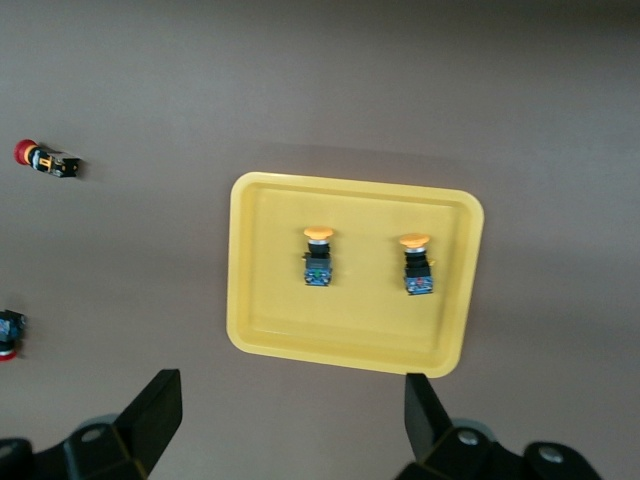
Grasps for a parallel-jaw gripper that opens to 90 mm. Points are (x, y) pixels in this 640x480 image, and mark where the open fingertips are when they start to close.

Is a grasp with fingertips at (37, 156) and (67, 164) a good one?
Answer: No

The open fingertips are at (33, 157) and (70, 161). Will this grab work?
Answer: No

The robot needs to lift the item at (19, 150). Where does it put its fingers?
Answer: [[48, 176], [56, 144]]

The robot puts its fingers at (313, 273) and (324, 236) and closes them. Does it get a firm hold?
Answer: No

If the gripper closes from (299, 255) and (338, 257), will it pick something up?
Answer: Yes

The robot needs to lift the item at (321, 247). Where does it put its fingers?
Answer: [[299, 254], [338, 255]]

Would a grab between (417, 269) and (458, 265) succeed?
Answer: No

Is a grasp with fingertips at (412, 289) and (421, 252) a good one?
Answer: No

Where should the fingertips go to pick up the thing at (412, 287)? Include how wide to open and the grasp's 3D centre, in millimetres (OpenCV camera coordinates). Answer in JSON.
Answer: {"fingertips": [[396, 264], [435, 260]], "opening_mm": 54, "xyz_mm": [129, 29, 536]}

